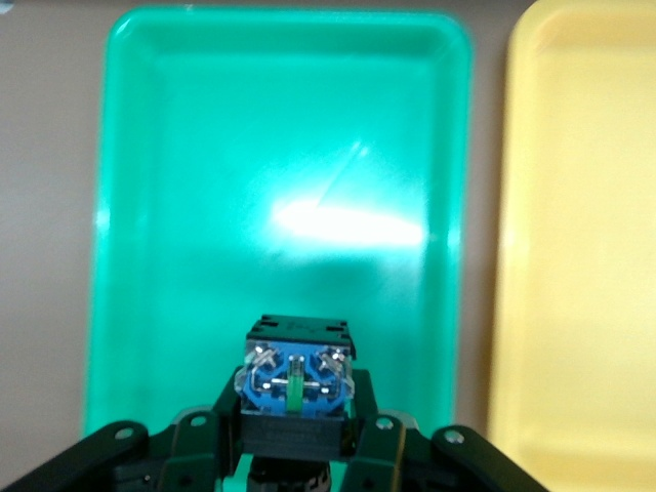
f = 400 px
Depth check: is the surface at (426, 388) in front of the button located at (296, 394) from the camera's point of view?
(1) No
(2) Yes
(1)
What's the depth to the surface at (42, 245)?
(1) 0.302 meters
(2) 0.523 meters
(1)
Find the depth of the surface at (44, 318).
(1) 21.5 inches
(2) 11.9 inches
(2)
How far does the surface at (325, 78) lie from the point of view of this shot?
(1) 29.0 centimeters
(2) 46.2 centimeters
(1)
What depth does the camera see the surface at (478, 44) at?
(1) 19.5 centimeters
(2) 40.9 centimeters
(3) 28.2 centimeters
(3)
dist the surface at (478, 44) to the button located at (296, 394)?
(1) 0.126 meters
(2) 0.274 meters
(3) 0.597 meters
(2)
